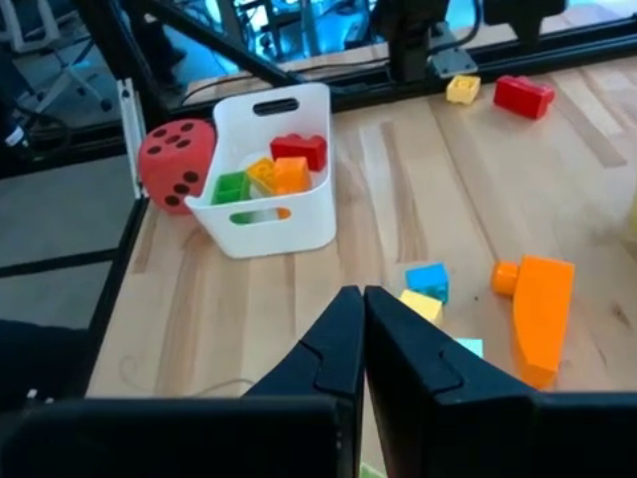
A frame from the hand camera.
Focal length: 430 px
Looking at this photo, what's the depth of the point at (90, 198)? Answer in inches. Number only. 81.7
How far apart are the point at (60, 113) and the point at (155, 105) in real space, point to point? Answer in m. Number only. 2.643
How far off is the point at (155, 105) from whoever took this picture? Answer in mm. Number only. 576
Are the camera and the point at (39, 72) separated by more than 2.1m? yes
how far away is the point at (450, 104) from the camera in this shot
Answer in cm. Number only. 56.3
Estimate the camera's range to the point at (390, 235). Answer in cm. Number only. 43.0
